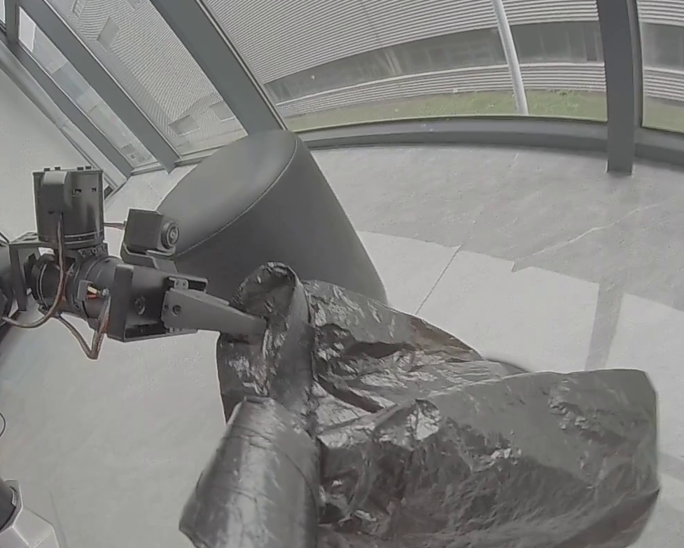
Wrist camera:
Please report the distance between the lens and the spot at pixel x=403, y=261. Answer in inches. Answer in JSON.
Answer:
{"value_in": 36.4}
distance camera the spot at pixel x=435, y=169
Answer in inches. Answer in JSON.
Answer:
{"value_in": 44.6}
What is the depth value of the spot at pixel x=408, y=285? Answer in inches. Answer in JSON.
Answer:
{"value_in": 34.0}
distance camera the spot at pixel x=159, y=416
Answer in inches. Answer in JSON.
Answer:
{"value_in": 36.5}
